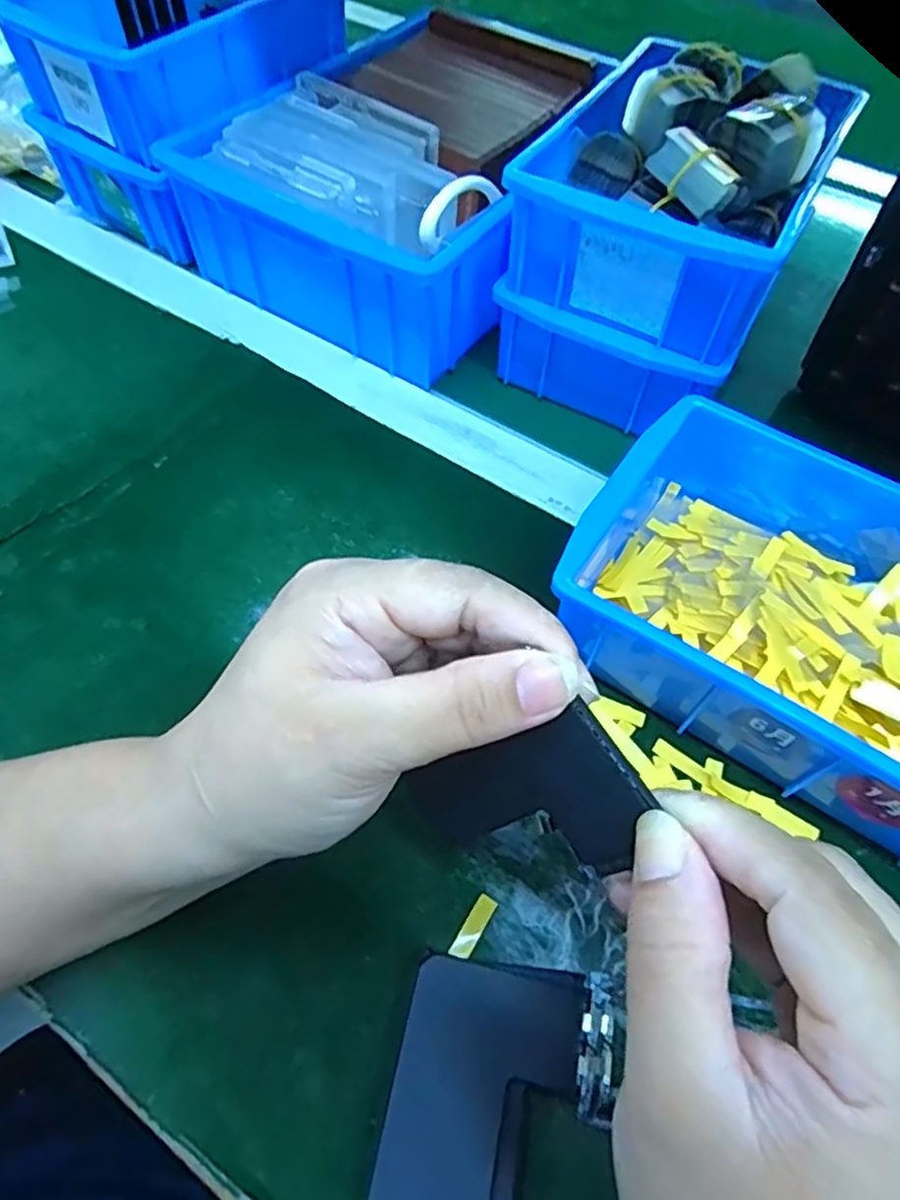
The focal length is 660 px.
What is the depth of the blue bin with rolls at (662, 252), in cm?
35.5
